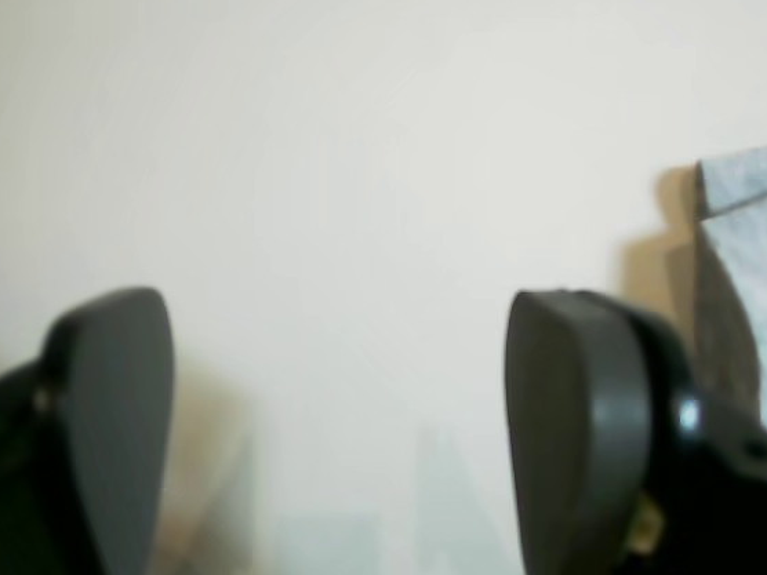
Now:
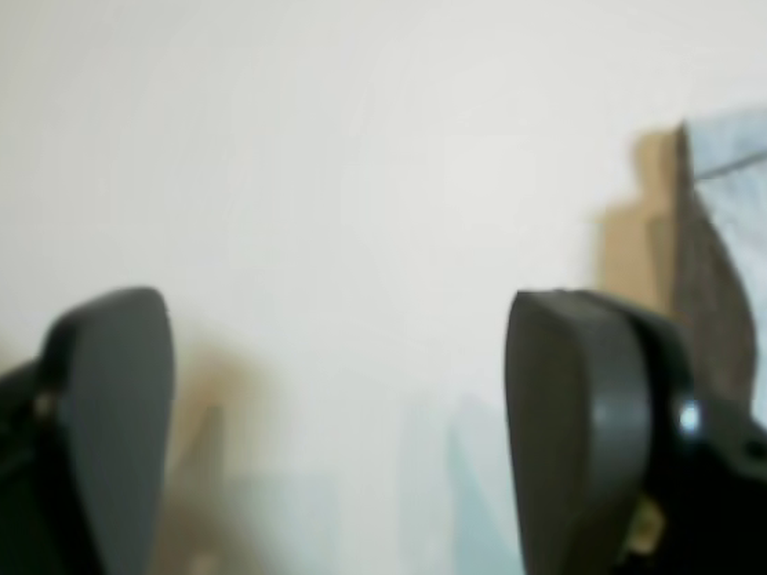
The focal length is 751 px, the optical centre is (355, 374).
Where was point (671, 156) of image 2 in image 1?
[690, 194]
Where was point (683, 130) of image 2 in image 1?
[699, 171]
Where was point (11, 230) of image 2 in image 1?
[104, 259]
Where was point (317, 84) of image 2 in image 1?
[375, 131]
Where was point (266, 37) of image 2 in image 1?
[331, 91]
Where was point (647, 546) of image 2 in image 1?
on the gripper
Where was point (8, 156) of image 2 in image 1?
[104, 195]
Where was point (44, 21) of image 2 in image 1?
[139, 78]
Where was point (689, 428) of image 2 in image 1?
on the gripper
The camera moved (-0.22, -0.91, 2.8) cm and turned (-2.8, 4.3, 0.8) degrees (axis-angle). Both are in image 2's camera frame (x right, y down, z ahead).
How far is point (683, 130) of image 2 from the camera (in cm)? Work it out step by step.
Same point in image 1: (699, 171)
Lens distortion: small
Corrected for the turn = (699, 171) rotated by (2.8, -4.3, -0.8) degrees = (634, 134)
Parallax in x = 634 − 683 = -49 px
Pixels from centre = 634 − 355 = 279 px
Depth = (focal length × move right − pixels from centre × move ahead) / parallax = (751 × (-0.22) − 279 × 2.8) / (-49) = (-165.22 − 781.2) / (-49) = -946.42 / (-49) = 19.3 cm
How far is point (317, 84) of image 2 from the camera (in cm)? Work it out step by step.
Same point in image 1: (375, 131)
Lens distortion: small
Corrected for the turn = (375, 131) rotated by (2.8, -4.3, -0.8) degrees = (315, 90)
Parallax in y = 90 − 84 = 6 px, too small to triangulate
Depth by eye ≈ 23.0 cm
